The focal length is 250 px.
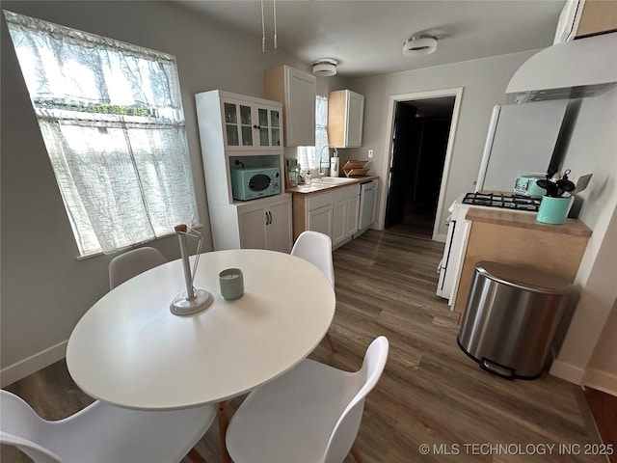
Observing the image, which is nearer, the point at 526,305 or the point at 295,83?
the point at 526,305

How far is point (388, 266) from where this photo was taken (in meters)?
3.07

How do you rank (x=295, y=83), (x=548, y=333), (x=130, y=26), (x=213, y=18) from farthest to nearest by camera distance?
(x=295, y=83), (x=213, y=18), (x=130, y=26), (x=548, y=333)

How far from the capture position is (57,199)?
160cm

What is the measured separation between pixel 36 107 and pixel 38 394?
169 cm

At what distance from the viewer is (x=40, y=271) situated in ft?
5.23

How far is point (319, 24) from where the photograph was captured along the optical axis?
2.23 m

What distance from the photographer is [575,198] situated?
187 cm

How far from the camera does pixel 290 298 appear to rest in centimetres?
111

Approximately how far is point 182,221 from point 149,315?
1.41m

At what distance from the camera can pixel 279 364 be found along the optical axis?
30.6 inches

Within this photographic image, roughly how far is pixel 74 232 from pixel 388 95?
4076 millimetres

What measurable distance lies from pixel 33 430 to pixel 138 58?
2165mm

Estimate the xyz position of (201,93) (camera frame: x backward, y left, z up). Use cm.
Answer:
(-219, 94, 121)

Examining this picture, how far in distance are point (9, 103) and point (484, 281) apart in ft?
9.71

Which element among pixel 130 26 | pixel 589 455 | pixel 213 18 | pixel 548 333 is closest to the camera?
pixel 589 455

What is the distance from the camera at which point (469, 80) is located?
317 centimetres

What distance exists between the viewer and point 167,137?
2035 millimetres

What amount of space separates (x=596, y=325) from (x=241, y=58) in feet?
11.3

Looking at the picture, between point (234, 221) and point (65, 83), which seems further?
point (234, 221)

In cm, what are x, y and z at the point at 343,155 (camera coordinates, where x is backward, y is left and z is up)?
(-439, -62, 133)

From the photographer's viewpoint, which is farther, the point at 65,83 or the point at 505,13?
the point at 505,13

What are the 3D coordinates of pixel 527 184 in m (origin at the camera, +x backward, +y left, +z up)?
(-2.26, -1.98, 0.42)
